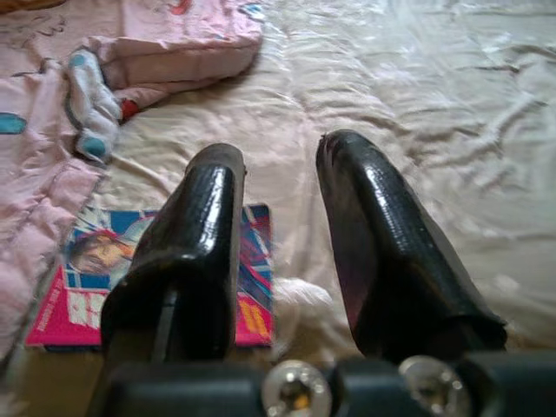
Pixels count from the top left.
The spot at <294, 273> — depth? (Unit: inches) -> 14.4 in.
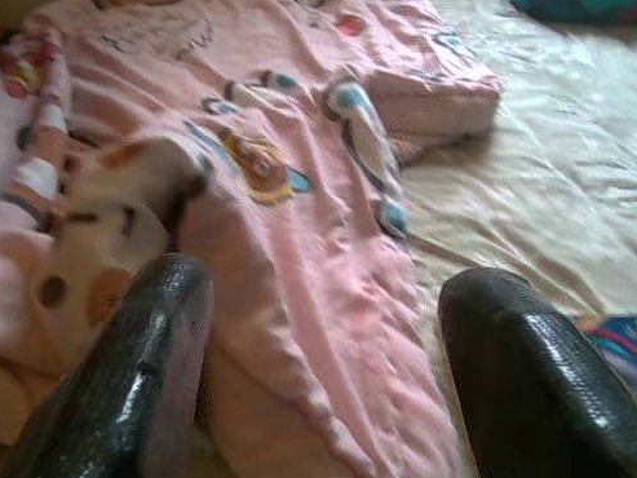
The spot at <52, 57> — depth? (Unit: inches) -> 23.3 in.
